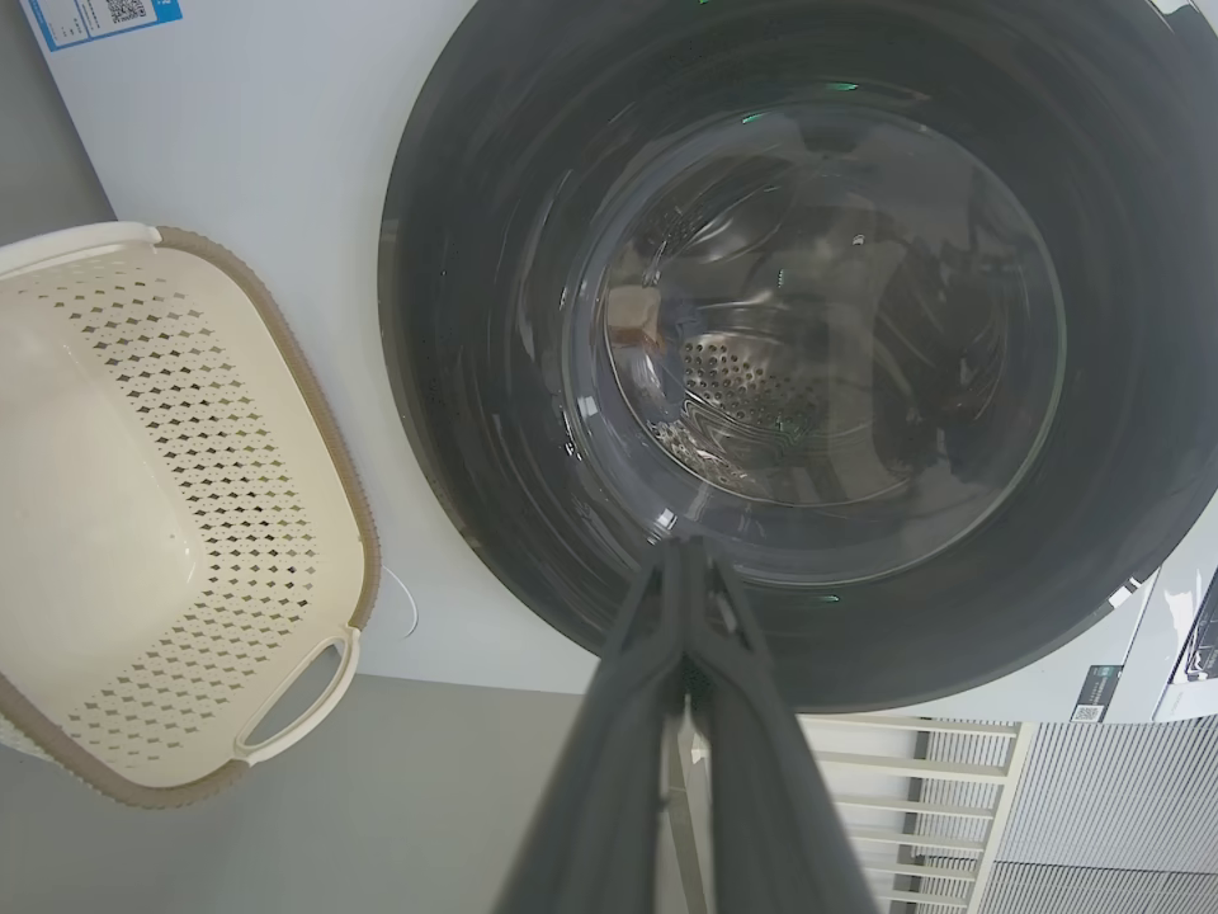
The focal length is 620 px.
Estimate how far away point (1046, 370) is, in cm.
34.3
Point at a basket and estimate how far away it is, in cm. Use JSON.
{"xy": [136, 562], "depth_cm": 41.8}
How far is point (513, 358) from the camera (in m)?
0.36
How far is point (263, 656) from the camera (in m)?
0.42
